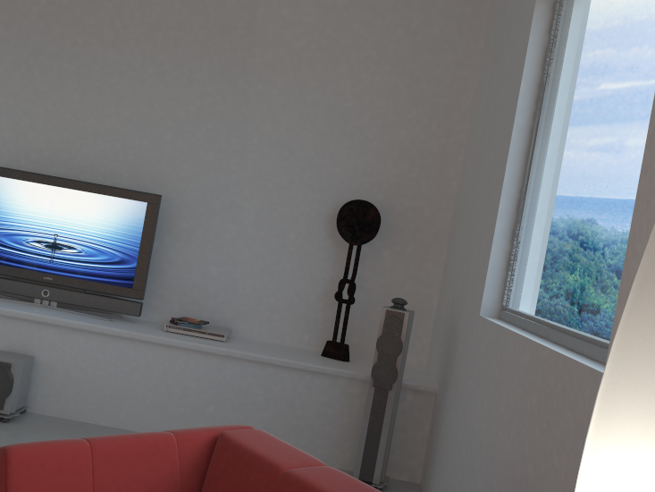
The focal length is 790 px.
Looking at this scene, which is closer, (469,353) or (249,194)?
(469,353)

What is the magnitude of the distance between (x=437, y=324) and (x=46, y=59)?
3.42 meters

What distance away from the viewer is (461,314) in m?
4.79

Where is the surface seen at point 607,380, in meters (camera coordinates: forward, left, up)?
(1.13, -0.39, -0.19)

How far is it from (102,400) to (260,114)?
90.0 inches

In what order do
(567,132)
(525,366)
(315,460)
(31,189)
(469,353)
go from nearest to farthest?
(315,460) → (525,366) → (567,132) → (469,353) → (31,189)

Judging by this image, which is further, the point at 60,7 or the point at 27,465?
the point at 60,7

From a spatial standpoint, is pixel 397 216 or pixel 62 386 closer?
pixel 62 386

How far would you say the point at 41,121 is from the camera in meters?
5.76

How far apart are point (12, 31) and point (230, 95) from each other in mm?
1673

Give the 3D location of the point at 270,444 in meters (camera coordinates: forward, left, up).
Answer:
(2.68, 0.19, -0.67)

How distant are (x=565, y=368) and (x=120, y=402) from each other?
3.30 m

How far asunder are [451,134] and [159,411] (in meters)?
2.82

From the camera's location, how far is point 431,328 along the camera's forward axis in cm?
579

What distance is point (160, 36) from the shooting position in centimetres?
576

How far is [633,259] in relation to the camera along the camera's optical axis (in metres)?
1.84

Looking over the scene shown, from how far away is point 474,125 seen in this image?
555 cm

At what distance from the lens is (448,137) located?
5.78m

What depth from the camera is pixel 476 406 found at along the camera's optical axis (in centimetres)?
398

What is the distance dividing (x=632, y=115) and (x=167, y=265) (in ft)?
12.1

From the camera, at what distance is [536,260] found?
3.85m

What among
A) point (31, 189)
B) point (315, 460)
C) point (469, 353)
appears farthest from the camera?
point (31, 189)

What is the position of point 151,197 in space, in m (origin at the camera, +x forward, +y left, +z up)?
(5.52, 1.23, 0.34)
